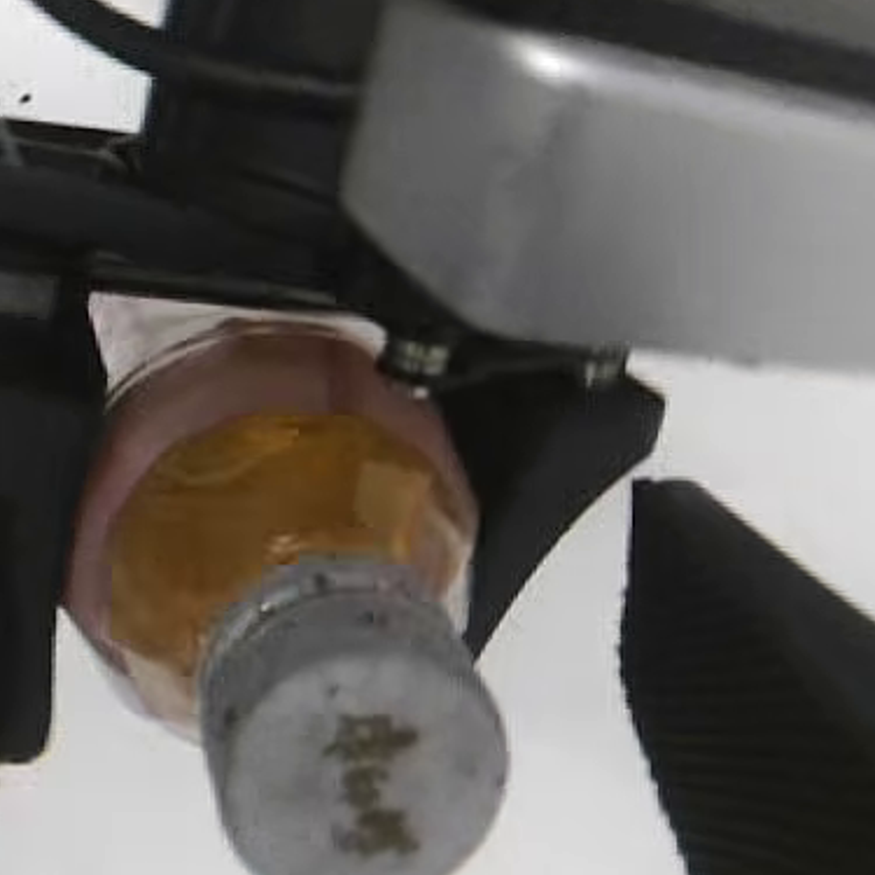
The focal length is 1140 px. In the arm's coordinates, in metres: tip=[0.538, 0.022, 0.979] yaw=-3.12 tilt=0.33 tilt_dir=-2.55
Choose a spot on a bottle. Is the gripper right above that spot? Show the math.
Bottle: pixel (267, 495)
Spot straight below the gripper: (330, 576)
Error right in the picture ≈ -0.001 m
Error up in the picture ≈ -0.001 m
Picture right, in the arm's axes = (cos(yaw), sin(yaw)) = (cos(-3.12), sin(-3.12)) = (-1.000, -0.022)
Picture up, in the arm's axes = (-sin(yaw), cos(yaw)) = (0.022, -1.000)
Move = error right × picture right + error up × picture up = -0.001 × (-1.000, -0.022) + (-0.001) × (0.022, -1.000) = (0.001, 0.001) m
New position = tip + move = (0.538, 0.022) + (0.001, 0.001) = (0.539, 0.023) m
Distance to move = √(0.001² + 0.001²) = 0.001 m
Lined up (within 0.02 m)? 0.001 < 0.02, so yes
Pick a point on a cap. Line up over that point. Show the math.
Cap: pixel (355, 752)
Spot straight below the gripper: (330, 576)
Error right in the picture ≈ -0.002 m
Error up in the picture ≈ -0.012 m
Picture right, in the arm's axes = (cos(yaw), sin(yaw)) = (cos(-3.12), sin(-3.12)) = (-1.000, -0.022)
Picture up, in the arm's axes = (-sin(yaw), cos(yaw)) = (0.022, -1.000)
Move = error right × picture right + error up × picture up = -0.002 × (-1.000, -0.022) + (-0.012) × (0.022, -1.000) = (0.002, 0.012) m
New position = tip + move = (0.538, 0.022) + (0.002, 0.012) = (0.540, 0.034) m
Distance to move = √(0.002² + 0.012²) = 0.012 m
Lined up to begin with (within 0.02 m)? 0.012 < 0.02, so yes
